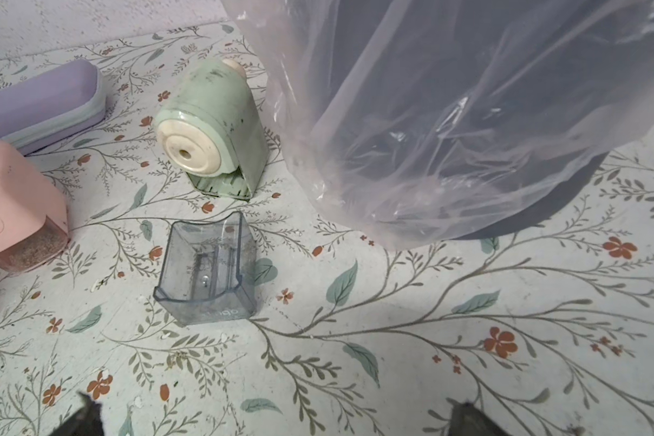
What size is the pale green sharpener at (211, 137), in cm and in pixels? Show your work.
True size ≈ 9.9 cm
Opposite edges: (190, 70), (231, 197)
Size in the image = √((231 − 190)² + (197 − 70)²) = 133 px
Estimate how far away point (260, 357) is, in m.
0.23
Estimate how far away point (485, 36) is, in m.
0.12
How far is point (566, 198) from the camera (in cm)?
22.8
